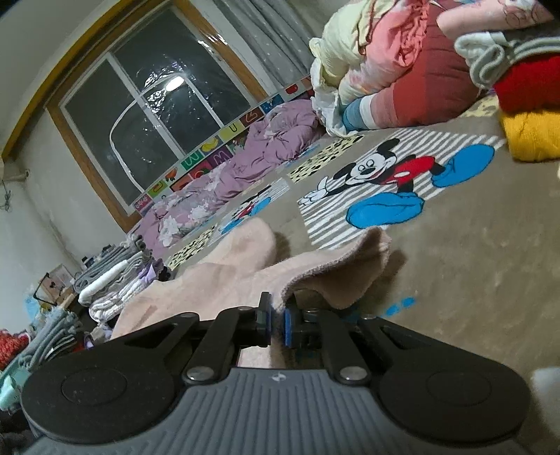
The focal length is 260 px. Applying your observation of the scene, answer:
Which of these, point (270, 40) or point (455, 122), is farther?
point (270, 40)

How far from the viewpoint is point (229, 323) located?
0.279 feet

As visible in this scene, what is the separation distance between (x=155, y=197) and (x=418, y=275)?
1.936 m

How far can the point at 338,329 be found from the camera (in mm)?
81

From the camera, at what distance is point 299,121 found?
4.389ft

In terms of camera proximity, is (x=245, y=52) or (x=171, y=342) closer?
(x=171, y=342)

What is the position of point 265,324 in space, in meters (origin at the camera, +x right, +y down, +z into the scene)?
(-0.004, 0.033, 0.094)

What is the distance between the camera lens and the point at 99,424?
0.031 meters

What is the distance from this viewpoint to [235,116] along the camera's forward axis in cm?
169.8

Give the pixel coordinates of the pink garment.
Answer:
(245, 277)

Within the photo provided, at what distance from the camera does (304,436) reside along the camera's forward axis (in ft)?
0.122

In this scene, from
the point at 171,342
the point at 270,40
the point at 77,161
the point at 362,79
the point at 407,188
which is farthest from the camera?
the point at 77,161

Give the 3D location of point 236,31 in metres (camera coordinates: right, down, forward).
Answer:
(-0.286, -1.460, 1.420)

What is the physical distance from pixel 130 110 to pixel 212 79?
68.1 cm

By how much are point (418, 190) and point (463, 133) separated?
16.9 cm

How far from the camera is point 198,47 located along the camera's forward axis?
151.5 cm

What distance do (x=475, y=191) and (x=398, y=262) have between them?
0.362 ft

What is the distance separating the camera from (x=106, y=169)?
5.742ft

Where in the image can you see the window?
[147,116]
